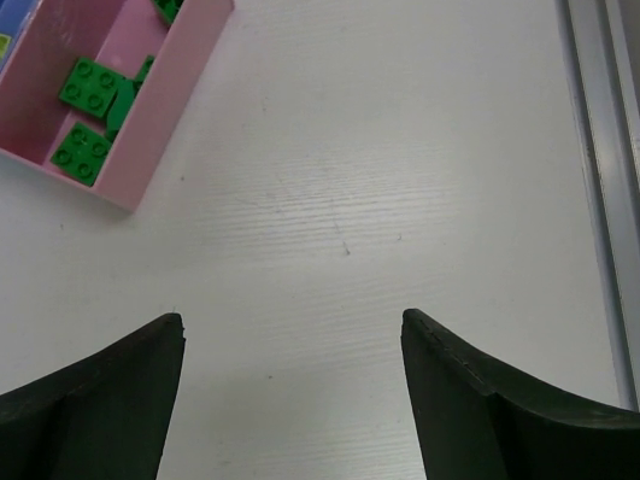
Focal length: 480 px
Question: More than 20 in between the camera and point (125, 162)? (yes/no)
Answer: no

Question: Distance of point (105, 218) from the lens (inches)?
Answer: Measured from the camera, point (105, 218) is 12.6 in away.

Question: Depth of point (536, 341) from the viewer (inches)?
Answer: Seen from the camera, point (536, 341) lies at a depth of 13.1 in.

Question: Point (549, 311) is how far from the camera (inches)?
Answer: Point (549, 311) lies at roughly 13.2 in from the camera.

